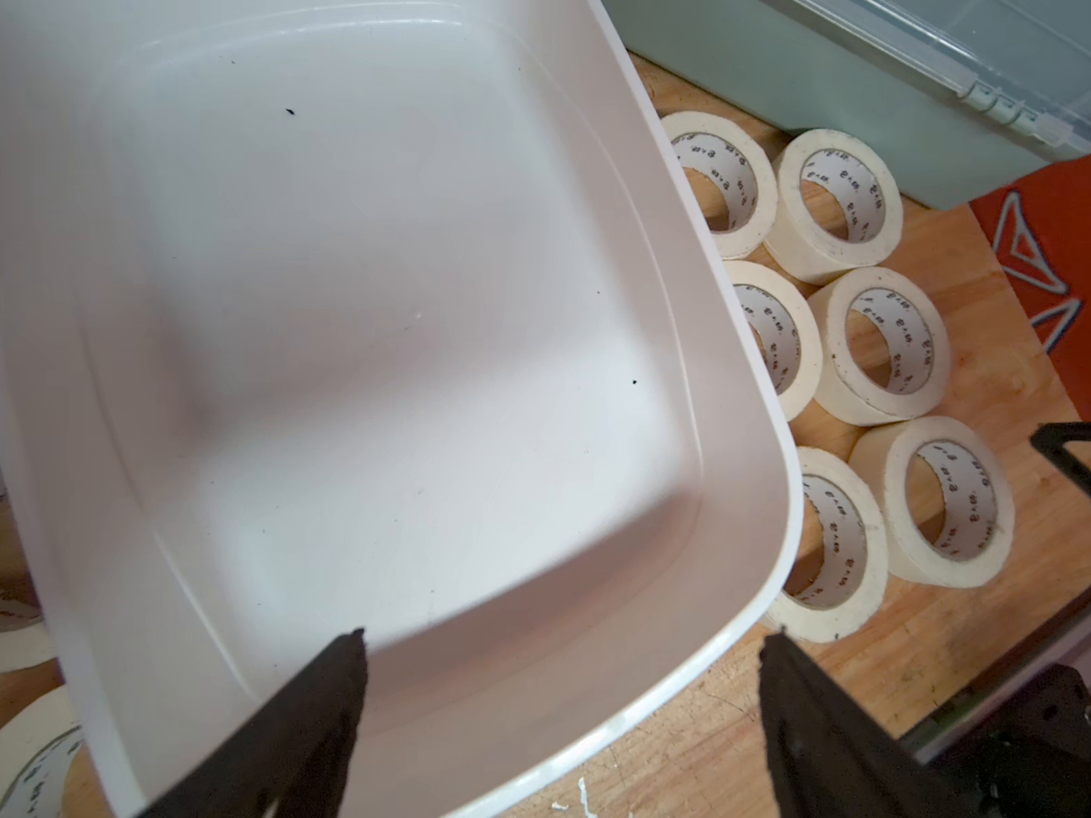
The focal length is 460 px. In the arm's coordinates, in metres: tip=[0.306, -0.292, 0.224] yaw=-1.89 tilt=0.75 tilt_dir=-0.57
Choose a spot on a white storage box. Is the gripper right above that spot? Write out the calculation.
White storage box: pixel (374, 379)
Spot straight below the gripper: (482, 568)
Offset right in the image ~ -0.072 m
Offset up in the image ~ 0.108 m
Image right, in the arm's axes = (cos(yaw), sin(yaw)) = (cos(-1.89), sin(-1.89)) = (-0.314, -0.949)
Image up, in the arm's axes = (-sin(yaw), cos(yaw)) = (0.949, -0.314)
Move = offset right * image right + offset up * image up = -0.072 * (-0.314, -0.949) + 0.108 * (0.949, -0.314) = (0.125, 0.034) m
Target = tip + move = (0.306, -0.292) + (0.125, 0.034) = (0.431, -0.258) m
Length of the move = sqrt(0.125**2 + 0.034**2) = 0.130 m
Lined up (within 0.02 m)? 0.130 >= 0.02, so no
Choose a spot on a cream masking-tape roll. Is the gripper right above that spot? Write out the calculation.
Cream masking-tape roll: pixel (714, 148)
Spot straight below the gripper: (482, 568)
Offset right in the image ~ 0.167 m
Offset up in the image ~ 0.291 m
Image right, in the arm's axes = (cos(yaw), sin(yaw)) = (cos(-1.89), sin(-1.89)) = (-0.314, -0.949)
Image up, in the arm's axes = (-sin(yaw), cos(yaw)) = (0.949, -0.314)
Move = offset right * image right + offset up * image up = 0.167 * (-0.314, -0.949) + 0.291 * (0.949, -0.314) = (0.224, -0.250) m
Target = tip + move = (0.306, -0.292) + (0.224, -0.250) = (0.530, -0.542) m
Length of the move = sqrt(0.224**2 + (-0.250)**2) = 0.336 m
Lined up (within 0.02 m)? 0.336 >= 0.02, so no
